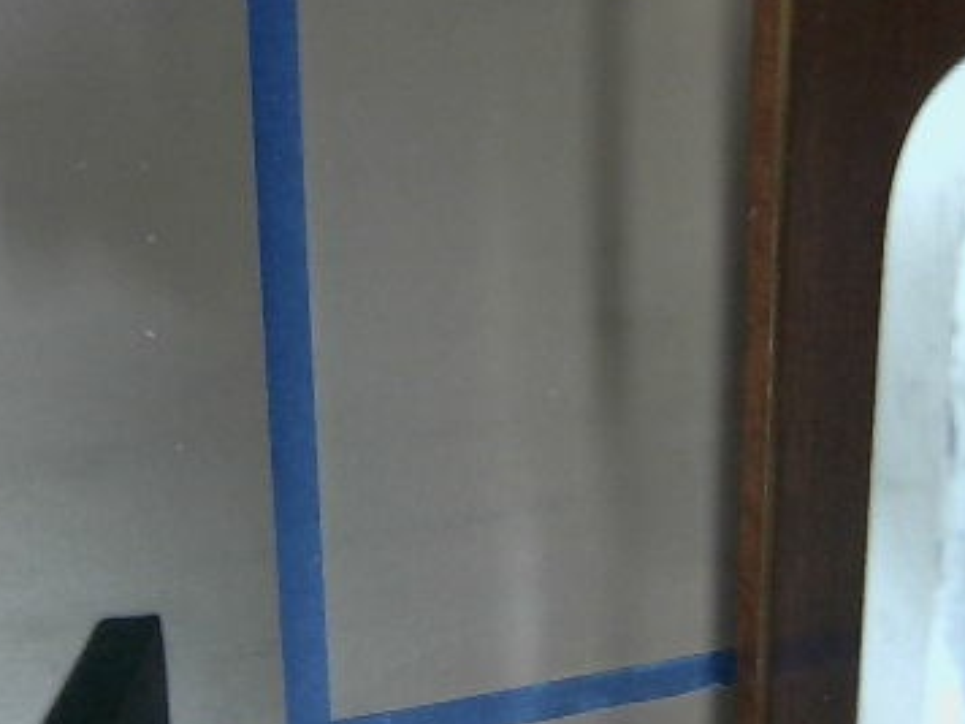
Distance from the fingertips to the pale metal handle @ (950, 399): 0.061 meters.
